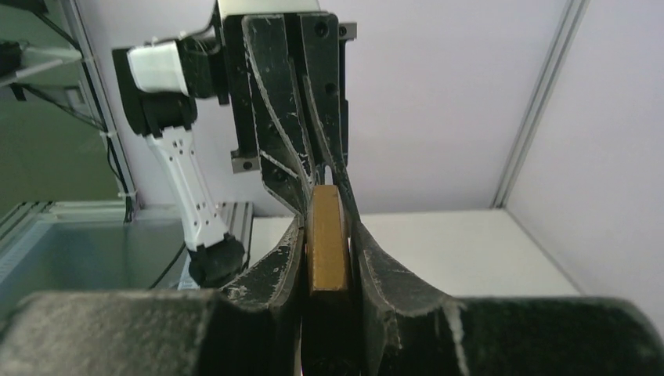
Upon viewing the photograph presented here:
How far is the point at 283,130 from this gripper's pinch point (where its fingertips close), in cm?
5.5

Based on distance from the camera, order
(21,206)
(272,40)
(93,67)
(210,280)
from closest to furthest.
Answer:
(272,40)
(210,280)
(93,67)
(21,206)

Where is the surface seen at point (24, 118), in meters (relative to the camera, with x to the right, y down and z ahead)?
(-0.952, -0.213, 1.026)

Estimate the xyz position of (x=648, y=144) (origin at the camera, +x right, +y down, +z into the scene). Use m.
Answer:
(0.566, -0.078, 0.603)

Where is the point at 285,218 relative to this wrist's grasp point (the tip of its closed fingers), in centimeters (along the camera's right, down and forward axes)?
(-12.5, 6.2, 72.0)

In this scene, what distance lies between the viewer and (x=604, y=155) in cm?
68.3

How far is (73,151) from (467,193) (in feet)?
3.815

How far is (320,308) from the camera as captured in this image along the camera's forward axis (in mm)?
90

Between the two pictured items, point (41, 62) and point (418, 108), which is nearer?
point (41, 62)

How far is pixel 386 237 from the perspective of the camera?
827mm

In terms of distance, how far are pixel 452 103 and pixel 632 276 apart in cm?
50.7

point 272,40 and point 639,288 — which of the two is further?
point 639,288

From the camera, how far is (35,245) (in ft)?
2.406

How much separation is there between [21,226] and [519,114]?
4.088 ft

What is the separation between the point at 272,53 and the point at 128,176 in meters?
0.782

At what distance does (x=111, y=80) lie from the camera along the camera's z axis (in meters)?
0.691

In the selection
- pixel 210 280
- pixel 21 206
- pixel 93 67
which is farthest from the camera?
pixel 21 206

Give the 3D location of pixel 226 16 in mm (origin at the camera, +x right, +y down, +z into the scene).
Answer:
(-53, -84, 165)

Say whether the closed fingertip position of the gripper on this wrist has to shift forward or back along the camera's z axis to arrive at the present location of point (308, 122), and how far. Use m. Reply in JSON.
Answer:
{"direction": "forward", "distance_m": 0.025}

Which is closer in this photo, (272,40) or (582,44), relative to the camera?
(272,40)

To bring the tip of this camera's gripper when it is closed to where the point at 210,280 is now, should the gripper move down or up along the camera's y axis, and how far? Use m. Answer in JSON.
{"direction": "down", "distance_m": 0.135}

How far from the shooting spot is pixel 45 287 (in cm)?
64.5

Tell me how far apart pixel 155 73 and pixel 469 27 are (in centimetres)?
64.7

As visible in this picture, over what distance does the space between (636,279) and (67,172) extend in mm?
1408

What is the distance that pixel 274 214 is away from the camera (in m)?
0.943

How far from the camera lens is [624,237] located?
0.648 meters

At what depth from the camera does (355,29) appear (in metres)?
0.198
